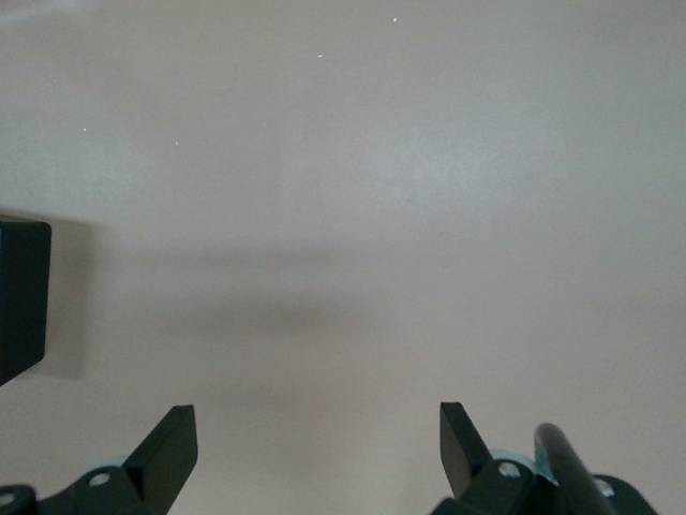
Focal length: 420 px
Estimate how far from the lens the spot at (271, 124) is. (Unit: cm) 59.1
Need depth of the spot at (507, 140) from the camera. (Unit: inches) 22.8
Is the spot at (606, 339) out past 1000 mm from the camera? no
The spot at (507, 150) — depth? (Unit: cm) 58.1
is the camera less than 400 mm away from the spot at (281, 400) no
